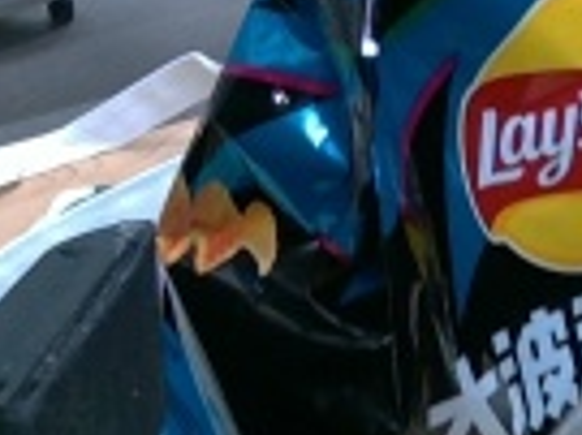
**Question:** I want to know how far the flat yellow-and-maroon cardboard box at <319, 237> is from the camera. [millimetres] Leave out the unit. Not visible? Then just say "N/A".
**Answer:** N/A

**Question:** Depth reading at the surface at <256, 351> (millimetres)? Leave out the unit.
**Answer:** 170

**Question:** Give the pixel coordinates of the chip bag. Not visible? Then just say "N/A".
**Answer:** <424, 295>

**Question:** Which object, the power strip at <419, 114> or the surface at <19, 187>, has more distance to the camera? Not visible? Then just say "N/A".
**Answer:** N/A

